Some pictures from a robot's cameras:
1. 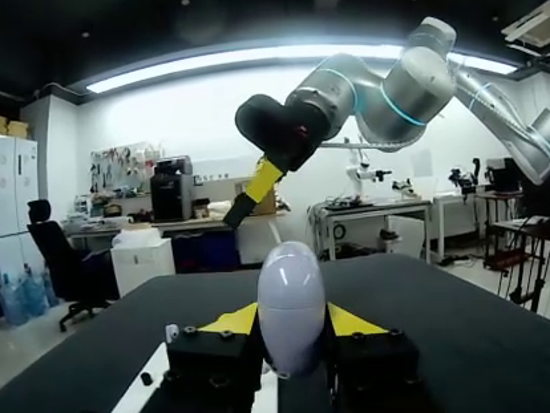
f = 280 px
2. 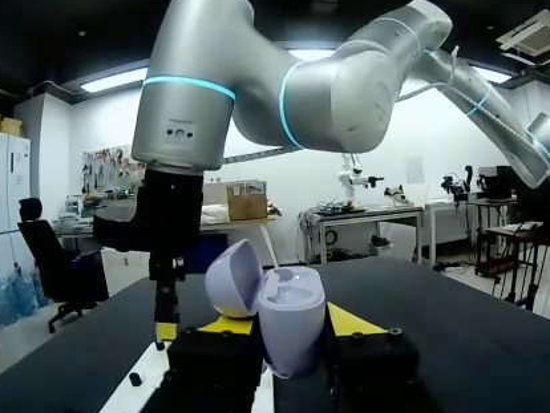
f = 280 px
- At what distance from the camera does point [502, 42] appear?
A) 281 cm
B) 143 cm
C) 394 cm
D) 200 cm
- D
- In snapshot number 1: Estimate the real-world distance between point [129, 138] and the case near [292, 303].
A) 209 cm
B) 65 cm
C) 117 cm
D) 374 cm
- D
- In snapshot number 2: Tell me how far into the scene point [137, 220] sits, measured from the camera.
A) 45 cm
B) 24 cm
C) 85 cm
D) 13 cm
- B
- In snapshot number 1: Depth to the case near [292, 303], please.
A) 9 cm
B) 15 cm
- A
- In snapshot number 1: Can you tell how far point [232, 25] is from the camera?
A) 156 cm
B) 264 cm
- B
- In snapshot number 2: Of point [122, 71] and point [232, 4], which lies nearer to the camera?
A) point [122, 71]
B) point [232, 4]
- B
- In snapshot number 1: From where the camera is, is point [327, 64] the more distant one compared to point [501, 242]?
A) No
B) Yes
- A
